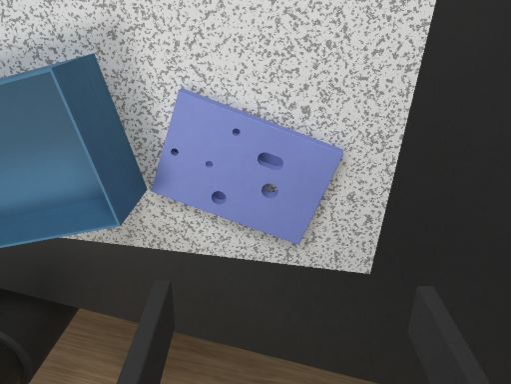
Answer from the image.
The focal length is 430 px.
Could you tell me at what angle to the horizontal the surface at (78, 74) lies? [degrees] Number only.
90
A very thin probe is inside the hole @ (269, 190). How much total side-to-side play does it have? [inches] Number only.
0.5
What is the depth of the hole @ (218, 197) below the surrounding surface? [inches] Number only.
0.3
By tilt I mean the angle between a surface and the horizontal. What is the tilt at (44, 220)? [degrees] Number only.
90
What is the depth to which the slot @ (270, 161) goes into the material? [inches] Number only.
0.3
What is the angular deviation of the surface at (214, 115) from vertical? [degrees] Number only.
90
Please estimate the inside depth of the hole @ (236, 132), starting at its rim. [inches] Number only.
0.2
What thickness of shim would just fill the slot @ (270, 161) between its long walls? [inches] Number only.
0.4
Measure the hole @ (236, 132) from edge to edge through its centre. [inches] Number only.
0.2
